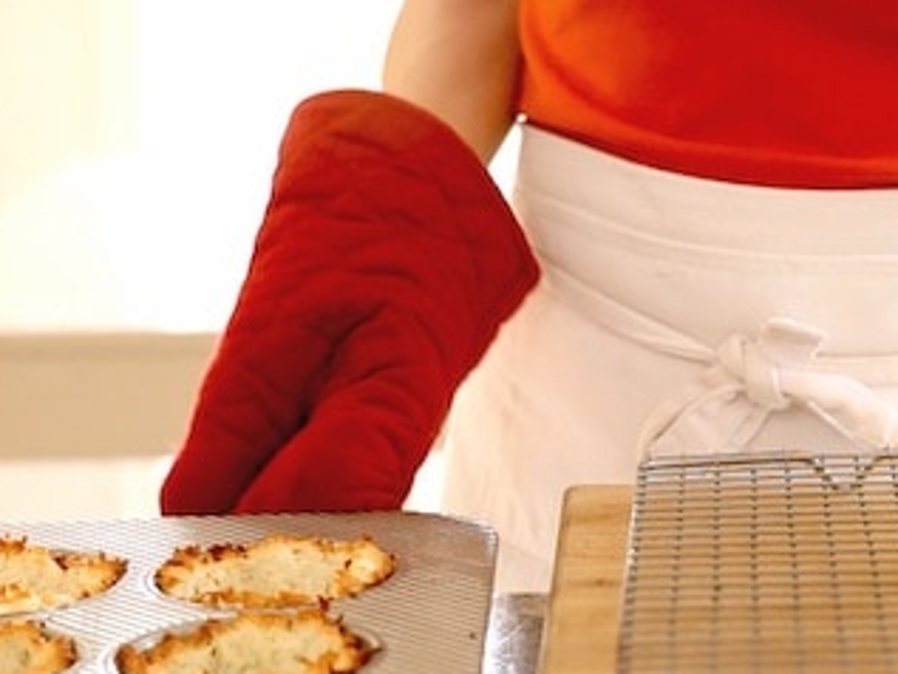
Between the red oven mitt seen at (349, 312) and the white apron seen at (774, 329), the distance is 23 cm.
